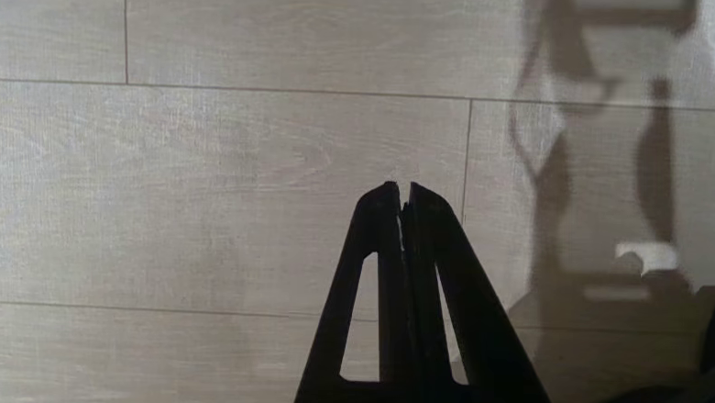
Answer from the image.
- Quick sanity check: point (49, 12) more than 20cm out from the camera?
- Yes.
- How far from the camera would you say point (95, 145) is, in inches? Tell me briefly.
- In this image, the depth of point (95, 145) is roughly 20.1in.
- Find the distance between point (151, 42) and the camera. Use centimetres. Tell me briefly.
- The distance from the camera to point (151, 42) is 49.6cm.
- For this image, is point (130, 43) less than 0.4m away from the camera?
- No.
